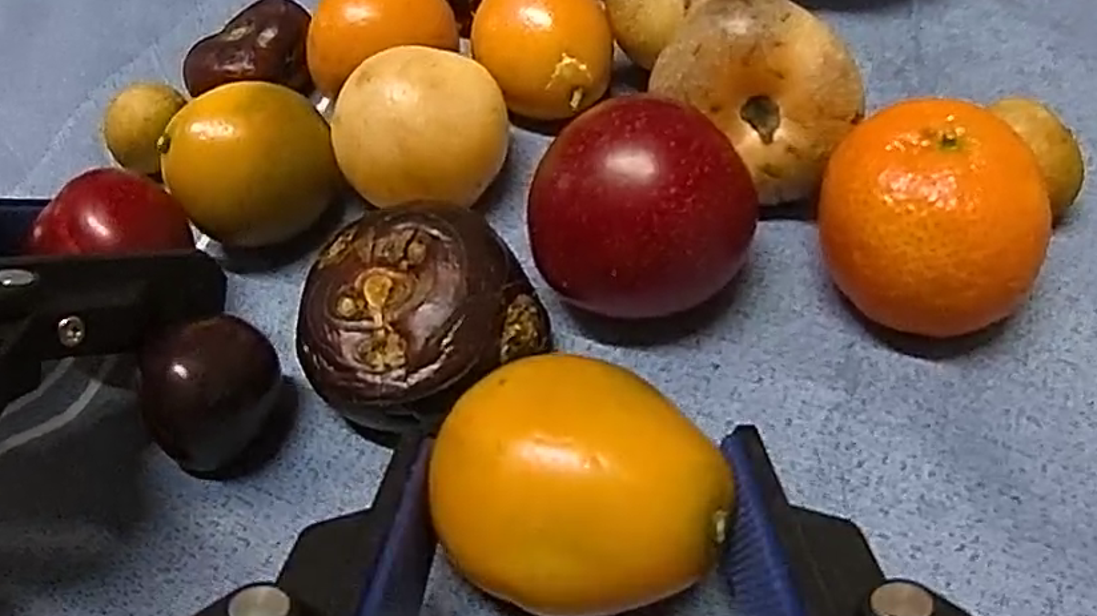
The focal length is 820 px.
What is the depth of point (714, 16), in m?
0.159
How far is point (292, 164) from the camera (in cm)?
16.3
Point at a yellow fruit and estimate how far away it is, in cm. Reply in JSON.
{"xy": [574, 486], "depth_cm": 10.1}
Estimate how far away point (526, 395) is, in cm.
11.0
